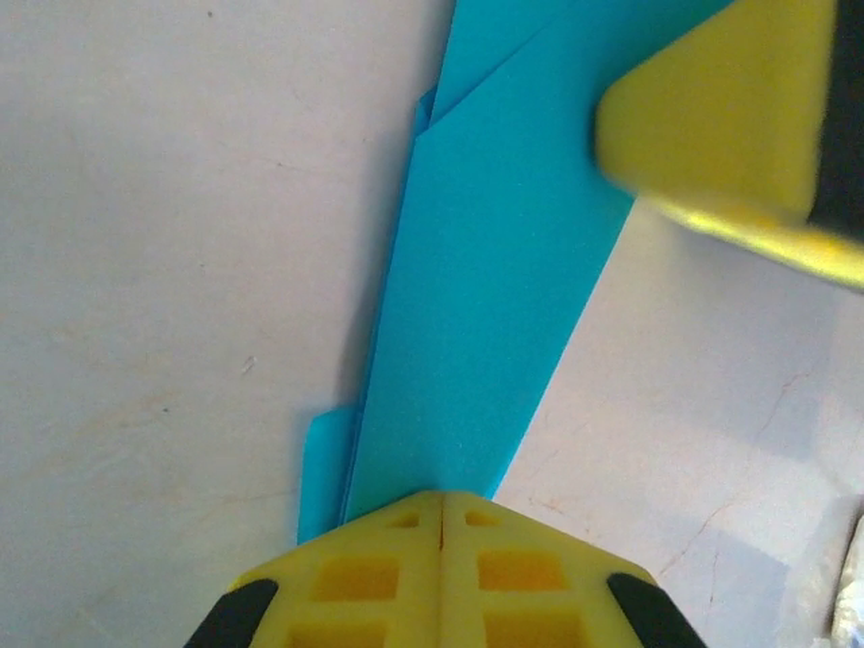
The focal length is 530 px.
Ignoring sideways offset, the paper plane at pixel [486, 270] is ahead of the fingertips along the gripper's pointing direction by 1.7 cm.
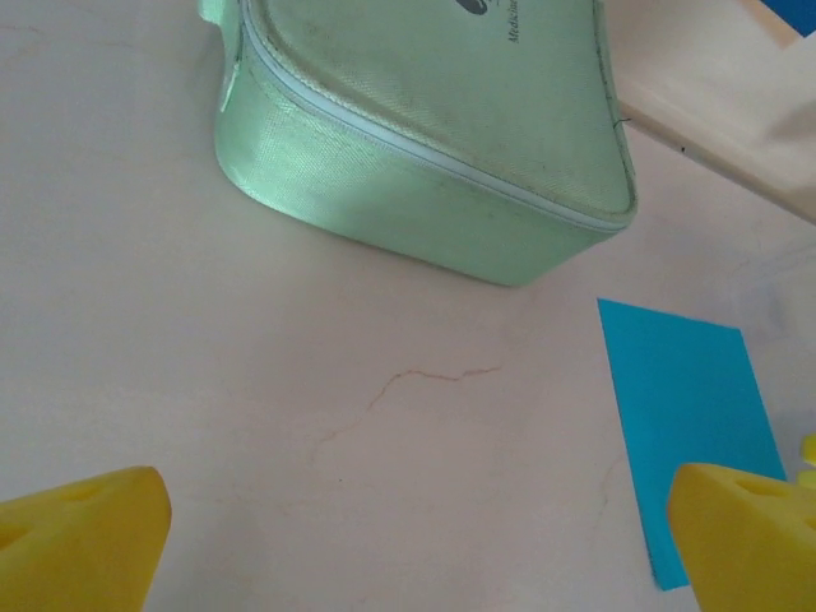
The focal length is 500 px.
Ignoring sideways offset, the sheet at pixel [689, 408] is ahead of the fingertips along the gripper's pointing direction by 24.6 cm.
